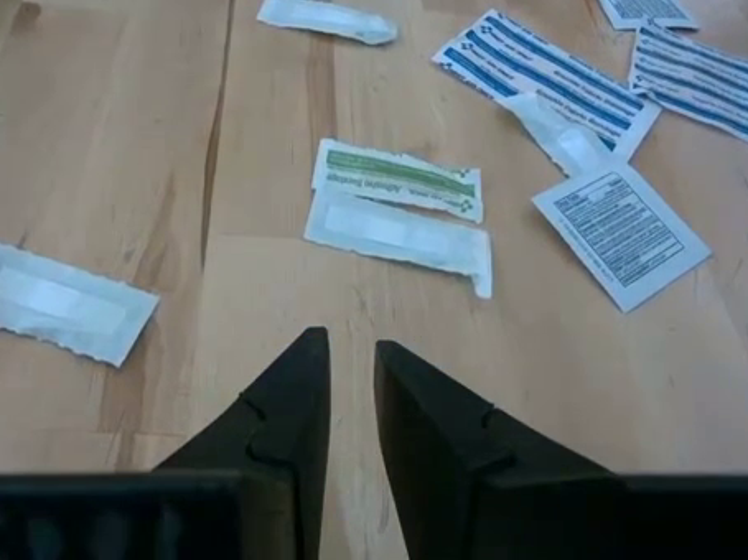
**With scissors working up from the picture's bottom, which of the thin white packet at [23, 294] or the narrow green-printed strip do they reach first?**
the thin white packet

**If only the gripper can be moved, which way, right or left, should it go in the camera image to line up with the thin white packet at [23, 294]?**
left

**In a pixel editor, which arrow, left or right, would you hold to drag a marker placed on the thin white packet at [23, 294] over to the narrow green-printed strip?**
right

